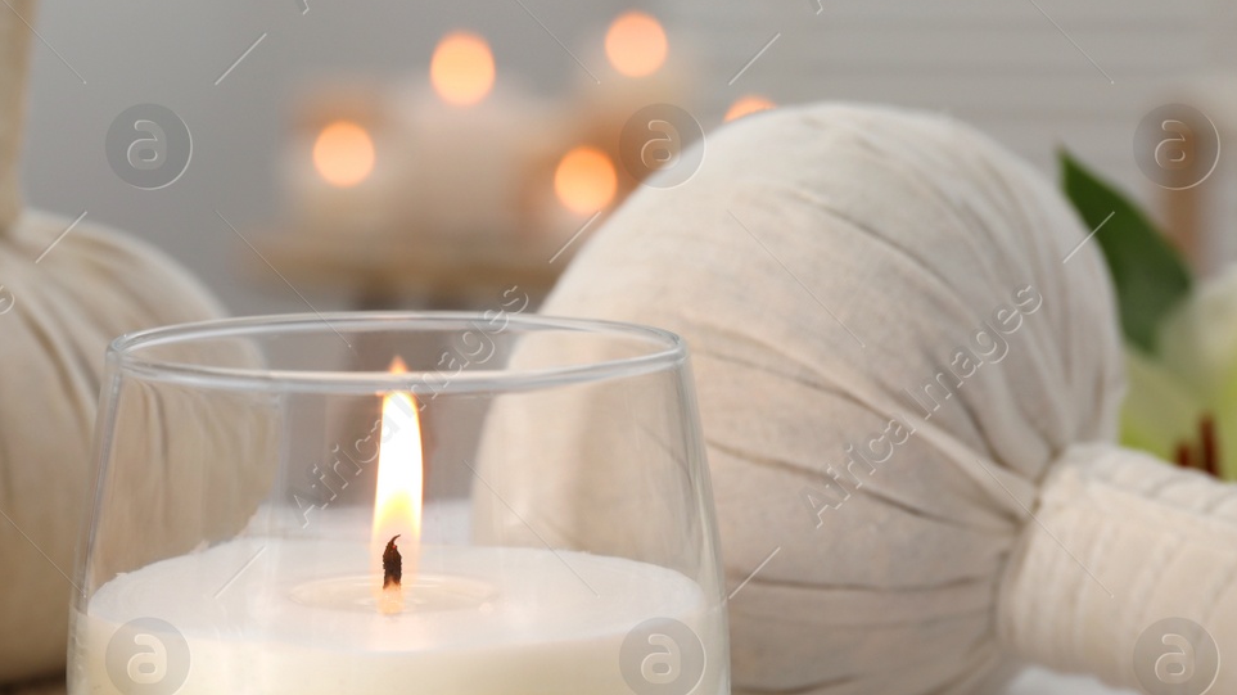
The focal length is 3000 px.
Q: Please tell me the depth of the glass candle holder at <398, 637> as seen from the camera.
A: About 38.0 cm.
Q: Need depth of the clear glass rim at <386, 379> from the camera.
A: About 38.3 cm.
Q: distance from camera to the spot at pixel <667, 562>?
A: About 40.0 cm.
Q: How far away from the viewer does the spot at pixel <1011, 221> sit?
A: About 49.9 cm.
